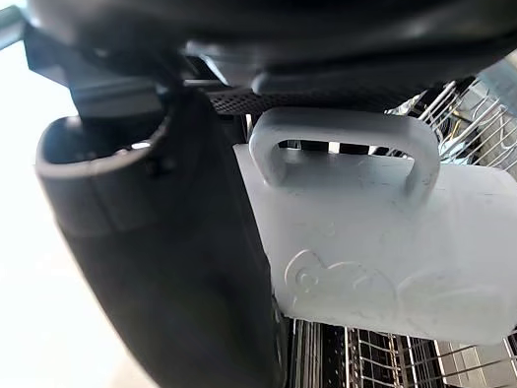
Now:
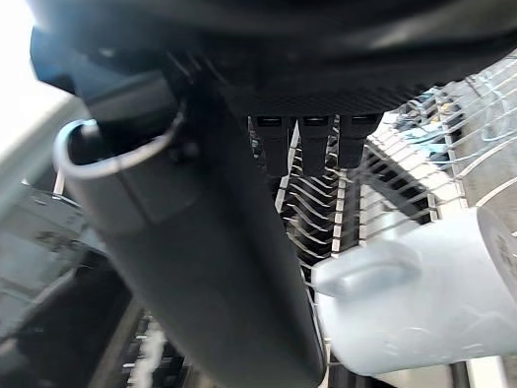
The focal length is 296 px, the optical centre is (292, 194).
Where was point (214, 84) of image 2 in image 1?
on the gripper
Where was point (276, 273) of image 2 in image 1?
on the gripper
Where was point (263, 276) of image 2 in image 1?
on the gripper
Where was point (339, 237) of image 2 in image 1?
hidden
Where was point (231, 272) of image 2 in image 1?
on the gripper
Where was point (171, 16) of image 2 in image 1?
on the gripper
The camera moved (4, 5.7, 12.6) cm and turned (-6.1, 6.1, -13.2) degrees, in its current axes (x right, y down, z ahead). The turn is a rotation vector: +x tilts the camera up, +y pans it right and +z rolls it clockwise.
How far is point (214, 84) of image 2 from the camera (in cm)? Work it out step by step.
In image 1: it moves with the camera, so can't triangulate
Depth ≈ 5.8 cm
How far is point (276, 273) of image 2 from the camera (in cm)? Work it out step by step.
In image 1: it moves with the camera, so can't triangulate
Depth ≈ 6.9 cm
